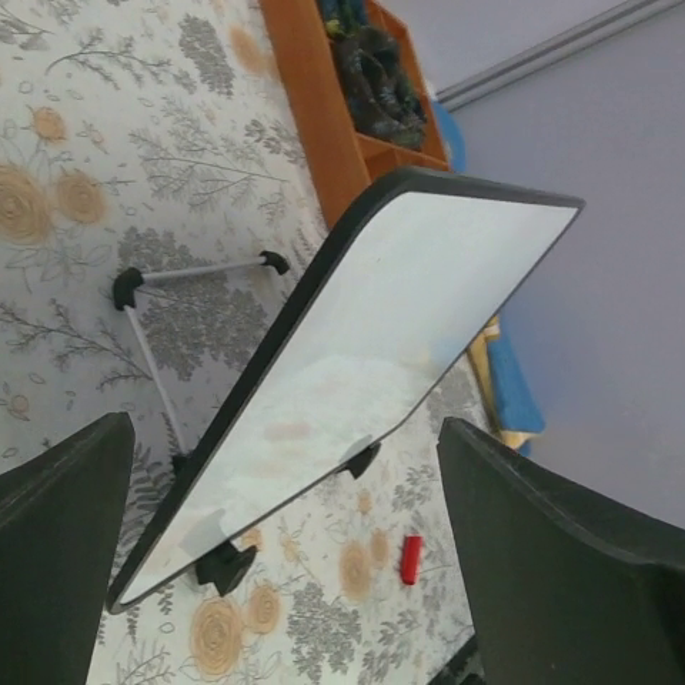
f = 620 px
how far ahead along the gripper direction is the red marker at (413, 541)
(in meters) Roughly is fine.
The red marker at (413, 541) is 0.12 m ahead.
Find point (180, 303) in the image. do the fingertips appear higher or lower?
The fingertips are lower in the image.
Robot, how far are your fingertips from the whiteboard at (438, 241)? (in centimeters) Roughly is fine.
That's about 9 cm.
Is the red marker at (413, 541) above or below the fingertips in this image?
The red marker at (413, 541) appears below the fingertips in the image.
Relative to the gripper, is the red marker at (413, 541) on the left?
No
